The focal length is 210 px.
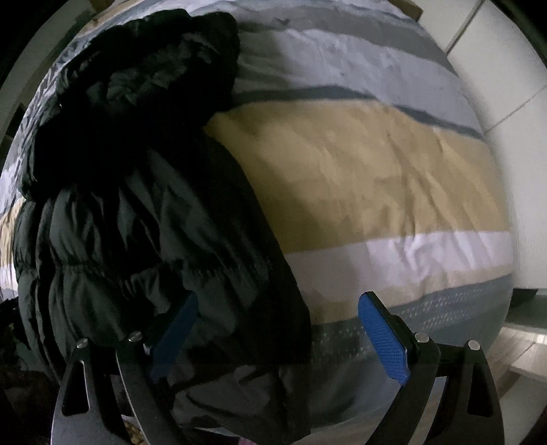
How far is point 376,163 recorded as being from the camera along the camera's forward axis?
0.640ft

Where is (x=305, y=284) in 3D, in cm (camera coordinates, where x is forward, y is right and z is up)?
(18.4, 2.3, -4.5)

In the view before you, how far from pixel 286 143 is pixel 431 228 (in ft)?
0.600

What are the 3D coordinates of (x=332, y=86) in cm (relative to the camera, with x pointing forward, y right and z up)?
(20.8, 6.5, 17.9)

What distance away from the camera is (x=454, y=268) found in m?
0.185

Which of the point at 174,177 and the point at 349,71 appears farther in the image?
the point at 349,71

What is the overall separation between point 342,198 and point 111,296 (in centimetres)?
23.1

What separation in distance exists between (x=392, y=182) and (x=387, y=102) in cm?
11.6

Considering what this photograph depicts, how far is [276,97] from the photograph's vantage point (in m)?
0.206

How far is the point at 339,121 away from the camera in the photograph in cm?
20.0

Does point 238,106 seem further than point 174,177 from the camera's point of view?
Yes

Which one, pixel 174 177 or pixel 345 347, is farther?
pixel 345 347

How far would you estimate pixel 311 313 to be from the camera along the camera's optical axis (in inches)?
7.13

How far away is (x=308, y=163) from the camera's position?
19.5 centimetres

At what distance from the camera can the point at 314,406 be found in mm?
163

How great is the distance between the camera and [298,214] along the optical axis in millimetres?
189

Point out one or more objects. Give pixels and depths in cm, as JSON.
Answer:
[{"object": "duvet", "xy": [359, 178], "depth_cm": 19.3}]

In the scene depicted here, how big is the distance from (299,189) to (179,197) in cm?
10.6
